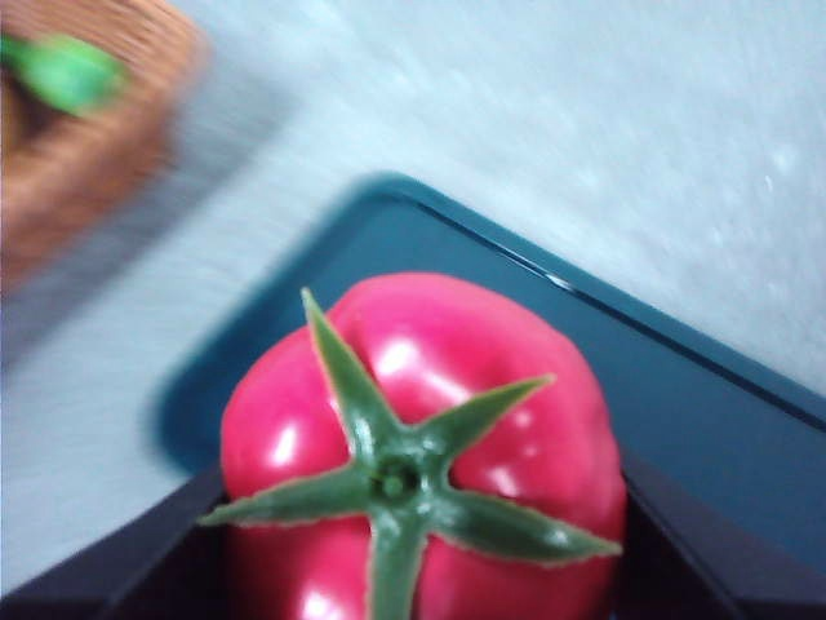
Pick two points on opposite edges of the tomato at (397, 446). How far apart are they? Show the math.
Real size: about 5.8 cm
Edges: (222, 446), (616, 446)
Apparent size = 616 - 222 = 394 px
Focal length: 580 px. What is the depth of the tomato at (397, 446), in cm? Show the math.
Distance = focal length * real size / apparent size = 580 * 5.8 / 394 = 8.5 cm
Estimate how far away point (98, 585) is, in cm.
6.9
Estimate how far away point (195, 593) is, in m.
0.077
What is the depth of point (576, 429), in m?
0.079
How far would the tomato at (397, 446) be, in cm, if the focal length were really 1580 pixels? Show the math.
Distance = focal length * real size / apparent size = 1580 * 5.8 / 394 = 23.3 cm
